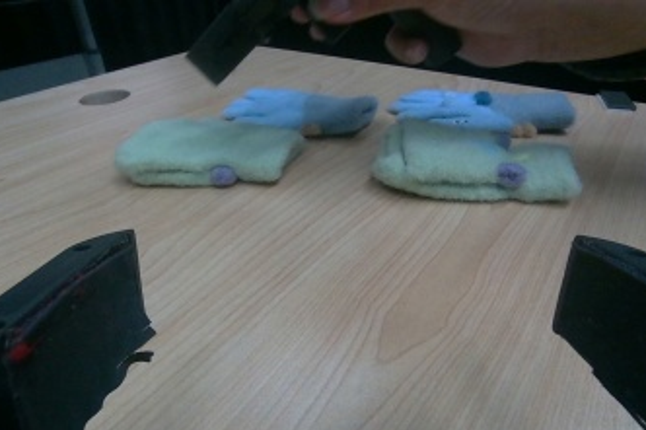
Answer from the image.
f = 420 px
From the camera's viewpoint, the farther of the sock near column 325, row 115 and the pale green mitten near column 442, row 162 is the sock.
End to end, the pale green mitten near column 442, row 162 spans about 4.4 inches.
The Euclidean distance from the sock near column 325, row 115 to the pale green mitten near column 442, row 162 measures 4.6 inches.
